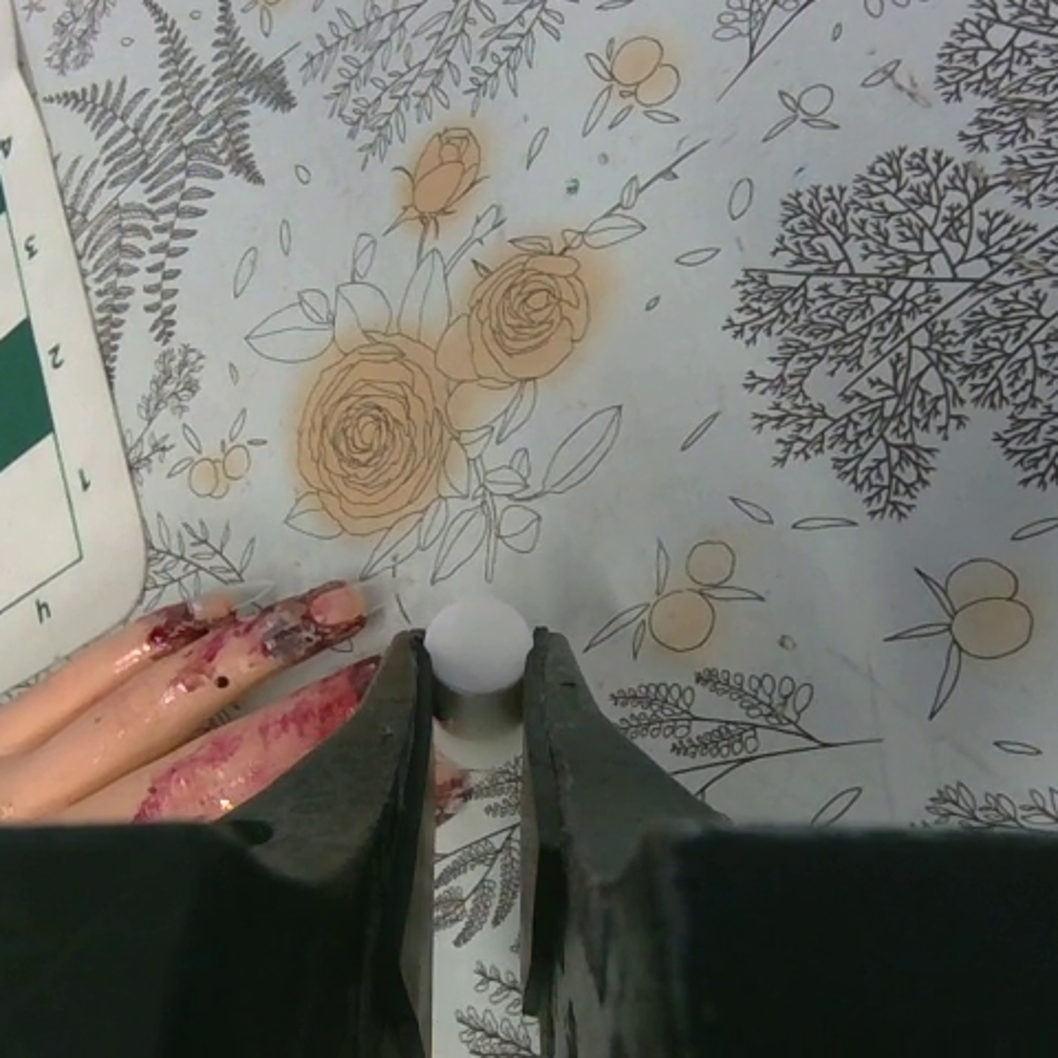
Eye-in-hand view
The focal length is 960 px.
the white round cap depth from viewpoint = 134 mm
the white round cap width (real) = 14 mm
